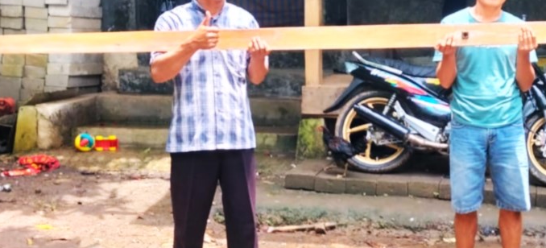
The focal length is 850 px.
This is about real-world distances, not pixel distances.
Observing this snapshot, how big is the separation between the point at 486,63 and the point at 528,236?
2098 mm

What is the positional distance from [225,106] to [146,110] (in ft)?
16.5

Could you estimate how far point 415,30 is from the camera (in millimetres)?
3793

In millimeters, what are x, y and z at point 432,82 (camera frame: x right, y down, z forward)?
(1328, -346, 6996)

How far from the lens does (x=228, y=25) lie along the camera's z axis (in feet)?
13.7

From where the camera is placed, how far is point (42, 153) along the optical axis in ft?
27.7

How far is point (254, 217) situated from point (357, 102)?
9.54 ft

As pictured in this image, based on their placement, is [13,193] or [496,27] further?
[13,193]

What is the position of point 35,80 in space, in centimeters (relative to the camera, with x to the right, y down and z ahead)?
(-252, -47, 943)

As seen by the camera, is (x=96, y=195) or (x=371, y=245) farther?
(x=96, y=195)

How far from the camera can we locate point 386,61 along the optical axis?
26.3ft

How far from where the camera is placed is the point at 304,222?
6.34m

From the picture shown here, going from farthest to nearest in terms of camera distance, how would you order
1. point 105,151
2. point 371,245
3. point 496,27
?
1. point 105,151
2. point 371,245
3. point 496,27

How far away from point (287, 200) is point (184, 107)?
269 cm

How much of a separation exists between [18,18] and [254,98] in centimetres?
269

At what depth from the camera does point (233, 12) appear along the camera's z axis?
4249 mm

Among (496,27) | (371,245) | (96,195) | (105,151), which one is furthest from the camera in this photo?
(105,151)

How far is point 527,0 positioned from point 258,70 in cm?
593

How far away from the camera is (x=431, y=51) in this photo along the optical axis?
1003cm

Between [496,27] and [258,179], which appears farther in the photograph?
[258,179]

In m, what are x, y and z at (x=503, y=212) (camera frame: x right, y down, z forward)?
(1.25, 0.48, 4.52)

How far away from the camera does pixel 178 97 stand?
4.20 metres

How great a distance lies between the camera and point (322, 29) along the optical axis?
3.84 m
